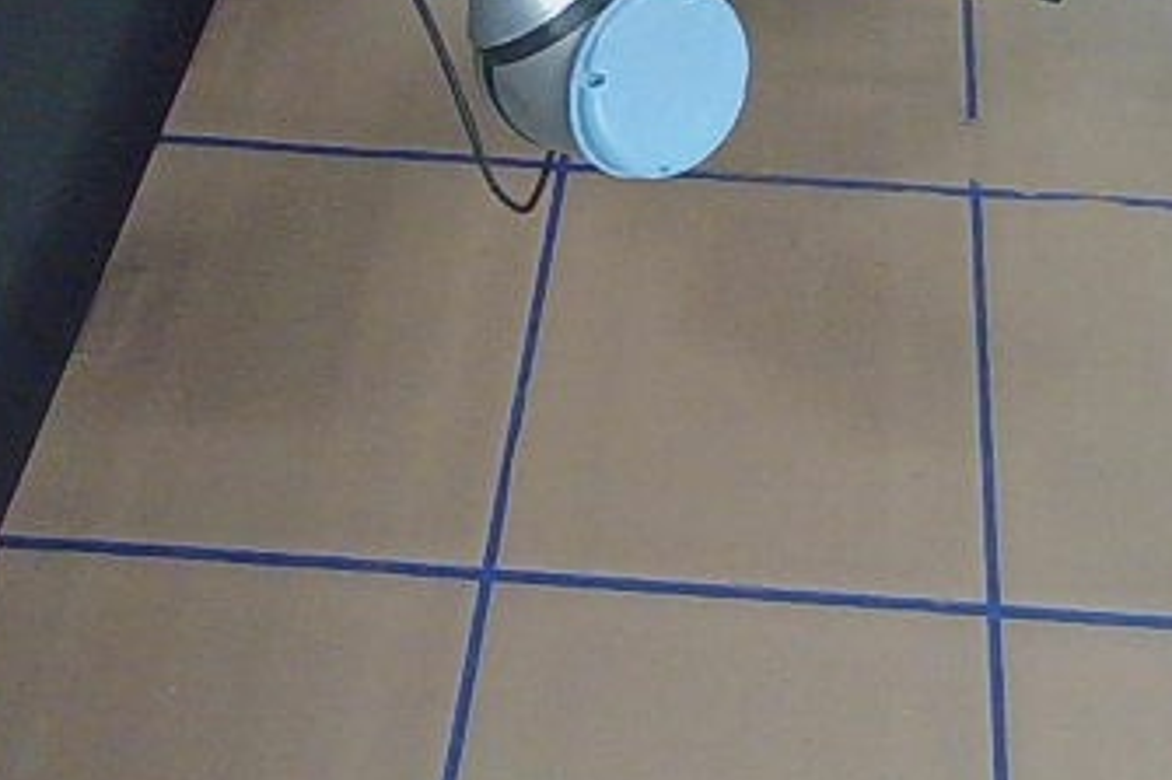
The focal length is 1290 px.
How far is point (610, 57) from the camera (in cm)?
69.5
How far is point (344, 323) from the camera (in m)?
1.16
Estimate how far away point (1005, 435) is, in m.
1.09
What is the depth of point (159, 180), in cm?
124.1
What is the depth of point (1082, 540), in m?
1.04
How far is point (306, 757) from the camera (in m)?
0.94
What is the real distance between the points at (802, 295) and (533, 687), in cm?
40.6
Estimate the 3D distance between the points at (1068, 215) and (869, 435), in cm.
30.6
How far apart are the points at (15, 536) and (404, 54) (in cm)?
56.9
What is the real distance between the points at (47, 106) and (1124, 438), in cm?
104.0
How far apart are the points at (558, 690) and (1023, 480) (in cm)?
40.8
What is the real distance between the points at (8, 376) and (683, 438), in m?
0.66
